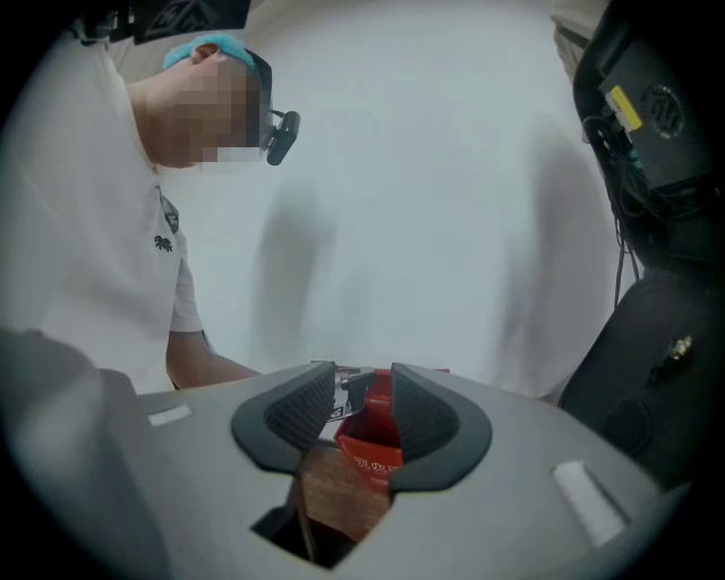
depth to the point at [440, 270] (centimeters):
44.4
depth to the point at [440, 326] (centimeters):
47.8
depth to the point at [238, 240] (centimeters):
56.0
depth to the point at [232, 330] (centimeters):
67.6
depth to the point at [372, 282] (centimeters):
49.8
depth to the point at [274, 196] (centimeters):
48.9
